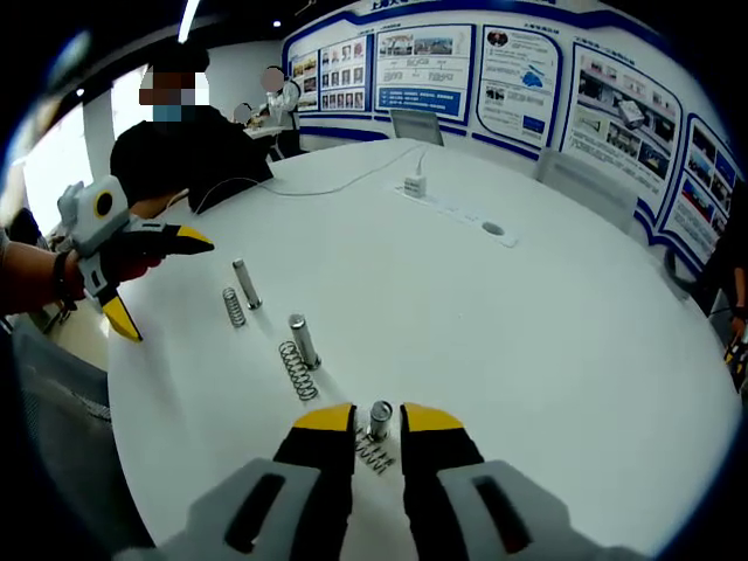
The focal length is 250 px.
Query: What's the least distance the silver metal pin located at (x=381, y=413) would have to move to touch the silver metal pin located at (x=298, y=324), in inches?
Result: 2.7 in
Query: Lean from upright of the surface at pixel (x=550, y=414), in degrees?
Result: 90 deg
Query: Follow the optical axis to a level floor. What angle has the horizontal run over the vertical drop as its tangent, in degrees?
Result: 48 deg
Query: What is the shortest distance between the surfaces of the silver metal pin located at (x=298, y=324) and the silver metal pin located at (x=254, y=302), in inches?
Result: 3.4 in
